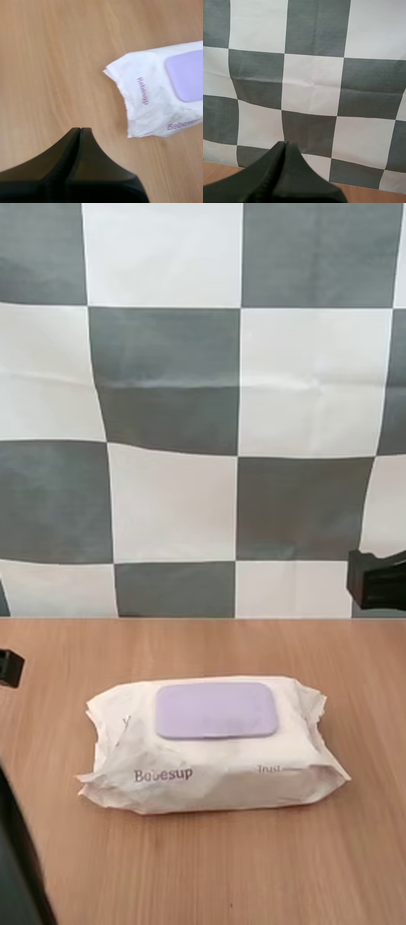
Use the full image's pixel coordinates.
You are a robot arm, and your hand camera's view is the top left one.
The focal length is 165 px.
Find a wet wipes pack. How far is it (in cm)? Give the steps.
Position in the image: (149, 101)
Endpoints: (164, 47), (179, 130)
Span in the image = sqrt((179 - 164)^2 + (130 - 47)^2) = 84 px
True span: about 12.1 cm
Distance from the camera = focal length * true span / span in the image = 165 * 12.1 / 84 = 23.8 cm
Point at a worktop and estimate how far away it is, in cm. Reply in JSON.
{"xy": [23, 63], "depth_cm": 26.4}
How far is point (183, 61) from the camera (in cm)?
22.4
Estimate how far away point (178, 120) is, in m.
0.220
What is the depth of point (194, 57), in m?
0.229
